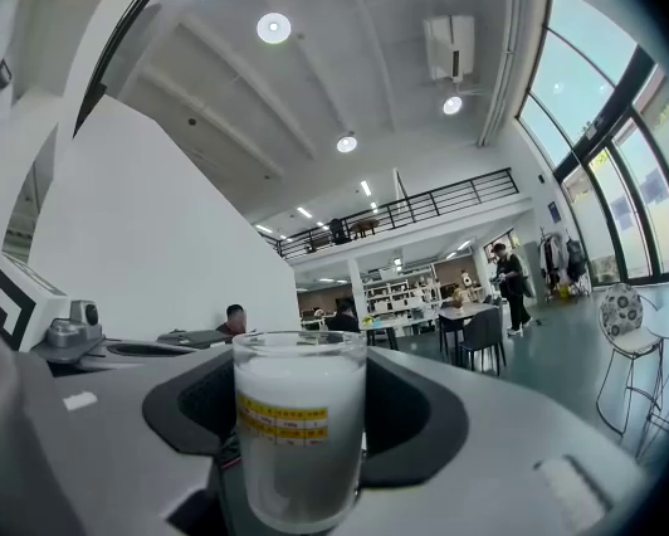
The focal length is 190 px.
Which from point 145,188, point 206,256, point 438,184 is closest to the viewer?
point 145,188

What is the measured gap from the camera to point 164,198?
4.639ft

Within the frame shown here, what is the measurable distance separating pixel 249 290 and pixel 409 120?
5.88m

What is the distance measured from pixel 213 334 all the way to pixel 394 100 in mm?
5950

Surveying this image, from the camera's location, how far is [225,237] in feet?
7.35

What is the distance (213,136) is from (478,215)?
23.617ft

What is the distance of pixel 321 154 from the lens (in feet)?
17.83

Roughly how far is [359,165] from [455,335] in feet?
16.86

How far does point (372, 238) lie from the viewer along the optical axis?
4.77m

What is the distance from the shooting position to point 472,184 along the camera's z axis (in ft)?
14.06

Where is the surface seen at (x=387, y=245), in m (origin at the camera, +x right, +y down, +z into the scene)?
(1.347, -0.540, 4.704)

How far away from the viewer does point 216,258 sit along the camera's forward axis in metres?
2.02

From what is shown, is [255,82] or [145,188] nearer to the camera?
[145,188]

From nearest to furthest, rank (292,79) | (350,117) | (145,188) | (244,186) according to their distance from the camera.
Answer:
1. (145,188)
2. (292,79)
3. (350,117)
4. (244,186)

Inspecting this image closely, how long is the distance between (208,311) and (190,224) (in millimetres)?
1015

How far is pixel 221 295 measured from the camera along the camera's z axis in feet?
6.54

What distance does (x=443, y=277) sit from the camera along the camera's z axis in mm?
7655

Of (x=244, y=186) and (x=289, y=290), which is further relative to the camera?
(x=244, y=186)

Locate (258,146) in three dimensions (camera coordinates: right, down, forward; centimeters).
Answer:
(-215.6, -358.8, 460.9)

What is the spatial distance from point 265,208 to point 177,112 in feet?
13.37

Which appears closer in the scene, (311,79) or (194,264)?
(194,264)

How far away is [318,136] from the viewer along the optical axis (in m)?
4.79

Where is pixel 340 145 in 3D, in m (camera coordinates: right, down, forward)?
(0.202, -2.818, 3.877)
